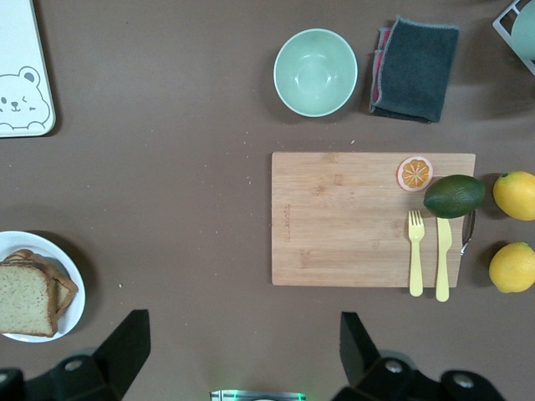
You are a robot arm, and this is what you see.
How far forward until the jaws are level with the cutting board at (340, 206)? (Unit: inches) 15.1 inches from the fingertips.
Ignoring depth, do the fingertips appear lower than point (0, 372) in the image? No.
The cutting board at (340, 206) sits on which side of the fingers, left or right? The answer is right.
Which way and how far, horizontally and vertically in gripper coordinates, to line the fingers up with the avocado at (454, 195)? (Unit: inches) The gripper should go 11.3 inches to the right and 1.3 inches up.
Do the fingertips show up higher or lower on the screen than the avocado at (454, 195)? In the photo, the fingertips appear lower than the avocado at (454, 195).
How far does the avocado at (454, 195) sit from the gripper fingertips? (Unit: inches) Distance is 16.7 inches.
